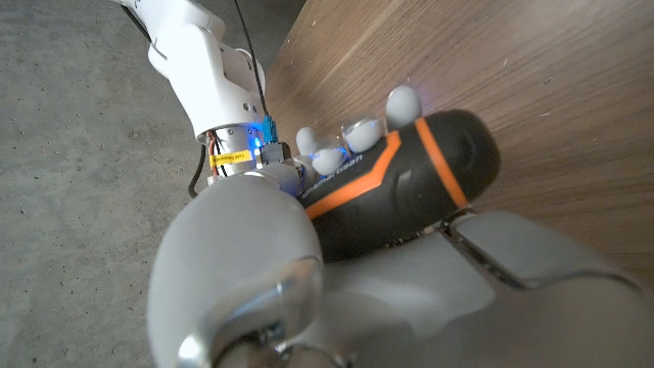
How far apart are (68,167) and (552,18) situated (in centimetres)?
97.9

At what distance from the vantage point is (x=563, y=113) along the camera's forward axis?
0.18m

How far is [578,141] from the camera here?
181mm

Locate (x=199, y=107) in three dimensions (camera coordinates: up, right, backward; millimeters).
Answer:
(76, -122, -227)

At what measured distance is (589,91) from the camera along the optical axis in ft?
0.56

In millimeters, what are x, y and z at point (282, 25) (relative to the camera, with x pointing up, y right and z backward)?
(684, -178, -1027)

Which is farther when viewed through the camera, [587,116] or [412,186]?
[587,116]

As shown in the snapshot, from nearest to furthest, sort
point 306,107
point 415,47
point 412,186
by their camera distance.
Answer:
point 412,186, point 415,47, point 306,107

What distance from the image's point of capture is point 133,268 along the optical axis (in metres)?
0.66

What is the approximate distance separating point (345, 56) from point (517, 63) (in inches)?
7.98

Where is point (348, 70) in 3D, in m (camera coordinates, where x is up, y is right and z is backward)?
(0.160, 0.039, -0.330)

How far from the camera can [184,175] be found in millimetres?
765

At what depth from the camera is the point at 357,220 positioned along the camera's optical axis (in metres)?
0.08

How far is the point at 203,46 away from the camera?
8.65 inches

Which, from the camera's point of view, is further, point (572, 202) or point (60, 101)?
point (60, 101)

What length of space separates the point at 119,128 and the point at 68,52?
0.736 ft

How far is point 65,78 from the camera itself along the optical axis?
2.117 feet

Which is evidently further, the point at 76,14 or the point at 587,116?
the point at 76,14

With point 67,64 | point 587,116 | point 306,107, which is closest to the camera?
point 587,116

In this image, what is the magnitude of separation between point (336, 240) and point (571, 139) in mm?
225

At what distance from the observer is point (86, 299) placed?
59.9 cm

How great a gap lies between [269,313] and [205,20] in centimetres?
29.9

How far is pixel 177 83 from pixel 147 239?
24.99 inches
